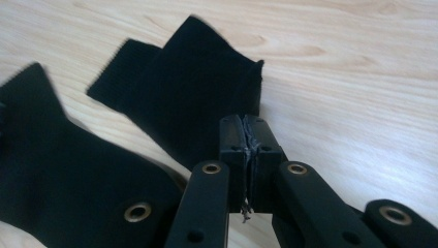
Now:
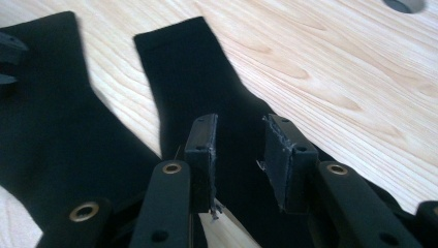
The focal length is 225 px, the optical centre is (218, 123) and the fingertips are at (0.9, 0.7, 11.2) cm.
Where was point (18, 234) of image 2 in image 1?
out of view
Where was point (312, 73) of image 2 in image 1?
[267, 36]
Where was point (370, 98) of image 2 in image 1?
[330, 38]
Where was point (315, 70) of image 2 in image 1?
[269, 32]
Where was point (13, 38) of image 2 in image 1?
out of view
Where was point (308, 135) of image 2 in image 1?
[276, 94]
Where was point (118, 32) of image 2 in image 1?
[85, 66]
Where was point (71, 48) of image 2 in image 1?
[45, 93]
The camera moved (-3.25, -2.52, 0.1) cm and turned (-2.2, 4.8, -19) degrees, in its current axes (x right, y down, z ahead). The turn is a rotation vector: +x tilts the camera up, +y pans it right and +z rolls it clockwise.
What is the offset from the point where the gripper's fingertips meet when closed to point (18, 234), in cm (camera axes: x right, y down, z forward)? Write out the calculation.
Same point in image 1: out of view, so can't triangulate
Estimated depth ≈ 14.0 cm
Right of the camera = (x − centre x) × depth ÷ focal length = (18 − 218) × 14.0 ÷ 225 = -12.4 cm
Down from the camera = (y − centre y) × depth ÷ focal length = (234 − 123) × 14.0 ÷ 225 = 6.9 cm
Offset = (right, down, depth) − fingertips = (-12.4, 6.9, 14.0) − (0.9, 0.7, 11.2) = (-13.3, 6.2, 2.8) cm
Is that point where the fingertips would close? no
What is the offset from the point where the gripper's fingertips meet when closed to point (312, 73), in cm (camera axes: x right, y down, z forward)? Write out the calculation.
Same point in image 1: (267, 36)
Lens distortion: small
With the camera's turn undone = (267, 36) rotated by (2.2, -4.8, 19) degrees = (275, 46)
Shift in x = 275 − 312 = -37 px
Pixels from centre = 275 − 218 = 57 px
Depth = (focal length × move right − pixels from centre × move ahead) ÷ shift = (225 × (-3.25) − 57 × 0.1) ÷ (-37) = (-731.25 − 5.7) ÷ (-37) = -736.95 ÷ (-37) = 19.9 cm
Right of the camera = (x − centre x) × depth ÷ focal length = (312 − 218) × 19.9 ÷ 225 = 8.3 cm
Down from the camera = (y − centre y) × depth ÷ focal length = (73 − 123) × 19.9 ÷ 225 = -4.4 cm
Offset = (right, down, depth) − fingertips = (8.3, -4.4, 19.9) − (0.9, 0.7, 11.2) = (7.4, -5.1, 8.7) cm
Is that point where the fingertips would close? no
